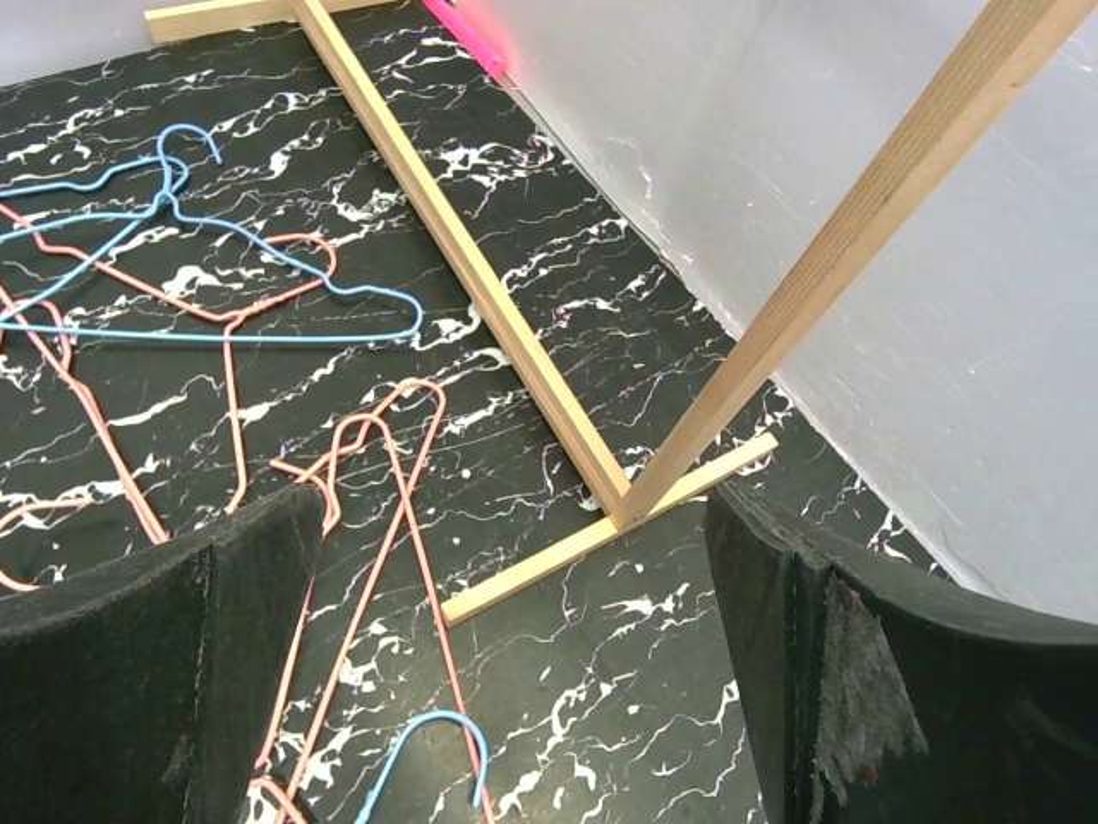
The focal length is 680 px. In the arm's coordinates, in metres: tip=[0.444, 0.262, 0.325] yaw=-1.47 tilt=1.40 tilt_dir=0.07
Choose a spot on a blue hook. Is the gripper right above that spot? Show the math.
Blue hook: at (440, 713)
Spot straight below the gripper: (453, 691)
Offset right in the image ≈ -0.006 m
Offset up in the image ≈ -0.012 m
Image right, in the arm's axes = (cos(yaw), sin(yaw)) = (cos(-1.47), sin(-1.47)) = (0.101, -0.995)
Image up, in the arm's axes = (-sin(yaw), cos(yaw)) = (0.995, 0.101)
Move = offset right · image right + offset up · image up = -0.006 · (0.101, -0.995) + (-0.012) · (0.995, 0.101) = (-0.013, 0.005) m
Target = tip + move = (0.444, 0.262) + (-0.013, 0.005) = (0.431, 0.267) m
Length of the move = √((-0.013)² + 0.005²) = 0.014 m
Lined up (within 0.02 m)? 0.014 < 0.02, so yes
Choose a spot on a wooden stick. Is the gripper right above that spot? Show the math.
Wooden stick: at (458, 610)
Spot straight below the gripper: (453, 691)
Offset right in the image ≈ 0.000 m
Offset up in the image ≈ 0.043 m
Image right, in the arm's axes = (cos(yaw), sin(yaw)) = (cos(-1.47), sin(-1.47)) = (0.101, -0.995)
Image up, in the arm's axes = (-sin(yaw), cos(yaw)) = (0.995, 0.101)
Move = offset right · image right + offset up · image up = 0.000 · (0.101, -0.995) + 0.043 · (0.995, 0.101) = (0.043, 0.004) m
Target = tip + move = (0.444, 0.262) + (0.043, 0.004) = (0.487, 0.266) m
Length of the move = √(0.043² + 0.004²) = 0.043 m
Lined up (within 0.02 m)? 0.043 ≥ 0.02, so no
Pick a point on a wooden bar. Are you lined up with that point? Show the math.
Wooden bar: at (596, 464)
Spot straight below the gripper: (453, 691)
Offset right in the image ≈ 0.088 m
Offset up in the image ≈ 0.140 m
Image right, in the arm's axes = (cos(yaw), sin(yaw)) = (cos(-1.47), sin(-1.47)) = (0.101, -0.995)
Image up, in the arm's axes = (-sin(yaw), cos(yaw)) = (0.995, 0.101)
Move = offset right · image right + offset up · image up = 0.088 · (0.101, -0.995) + 0.140 · (0.995, 0.101) = (0.148, -0.073) m
Target = tip + move = (0.444, 0.262) + (0.148, -0.073) = (0.592, 0.189) m
Length of the move = √(0.148² + (-0.073)²) = 0.165 m
Lined up (within 0.02 m)? 0.165 ≥ 0.02, so no
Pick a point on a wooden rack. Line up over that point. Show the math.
Wooden rack: at (1016, 35)
Spot straight below the gripper: (453, 691)
Offset right in the image ≈ 0.101 m
Offset up in the image ≈ 0.084 m
Image right, in the arm's axes = (cos(yaw), sin(yaw)) = (cos(-1.47), sin(-1.47)) = (0.101, -0.995)
Image up, in the arm's axes = (-sin(yaw), cos(yaw)) = (0.995, 0.101)
Move = offset right · image right + offset up · image up = 0.101 · (0.101, -0.995) + 0.084 · (0.995, 0.101) = (0.094, -0.092) m
Target = tip + move = (0.444, 0.262) + (0.094, -0.092) = (0.538, 0.170) m
Length of the move = √(0.094² + (-0.092)²) = 0.132 m
Lined up before moving (within 0.02 m)? 0.132 ≥ 0.02, so no
